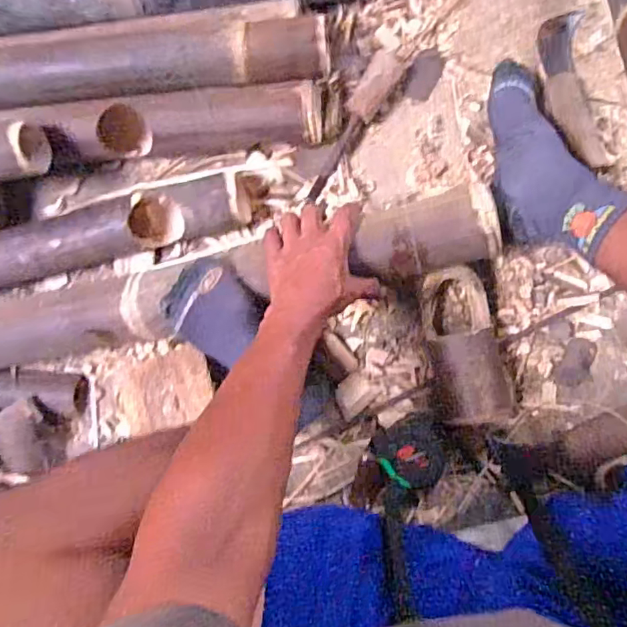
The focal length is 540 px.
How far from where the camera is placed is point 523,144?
578 mm

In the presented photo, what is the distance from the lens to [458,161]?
2.214 feet

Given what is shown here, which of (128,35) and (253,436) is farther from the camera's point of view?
(128,35)

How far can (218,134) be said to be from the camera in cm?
69.0

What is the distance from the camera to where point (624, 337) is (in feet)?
2.084

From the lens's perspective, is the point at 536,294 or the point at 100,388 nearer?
the point at 536,294

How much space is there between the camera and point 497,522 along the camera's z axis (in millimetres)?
603

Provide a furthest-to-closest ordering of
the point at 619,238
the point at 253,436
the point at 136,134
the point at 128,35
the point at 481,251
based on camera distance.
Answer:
the point at 136,134 > the point at 128,35 > the point at 481,251 > the point at 619,238 > the point at 253,436

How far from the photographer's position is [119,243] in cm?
69.8

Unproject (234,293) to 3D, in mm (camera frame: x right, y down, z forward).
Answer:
(-85, -22, 608)

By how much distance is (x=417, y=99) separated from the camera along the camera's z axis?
68.7 centimetres

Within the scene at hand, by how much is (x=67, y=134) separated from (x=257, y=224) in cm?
25.3

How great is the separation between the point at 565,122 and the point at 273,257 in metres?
0.389

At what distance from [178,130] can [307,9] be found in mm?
217

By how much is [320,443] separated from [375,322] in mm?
172

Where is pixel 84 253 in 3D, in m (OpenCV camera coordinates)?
(-0.278, -0.074, 0.687)

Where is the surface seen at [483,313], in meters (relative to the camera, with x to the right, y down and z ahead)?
(0.211, 0.000, 0.644)

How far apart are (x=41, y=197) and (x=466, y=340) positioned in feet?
1.928

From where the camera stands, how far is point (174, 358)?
68.7 centimetres

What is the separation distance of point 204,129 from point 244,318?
0.251 meters

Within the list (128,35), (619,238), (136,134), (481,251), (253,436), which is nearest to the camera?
(253,436)

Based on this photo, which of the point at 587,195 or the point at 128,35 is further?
the point at 128,35

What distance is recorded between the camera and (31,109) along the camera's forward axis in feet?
2.232
